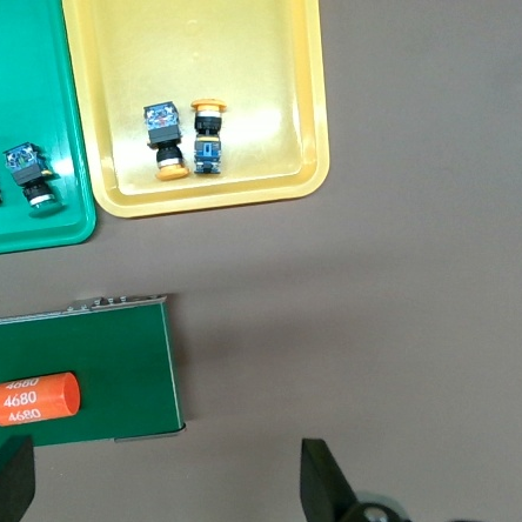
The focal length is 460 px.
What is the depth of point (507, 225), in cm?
53.3
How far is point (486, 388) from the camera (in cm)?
57.0
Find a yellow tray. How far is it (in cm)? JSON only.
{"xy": [249, 53], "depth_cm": 50.3}
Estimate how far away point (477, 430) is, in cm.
58.1
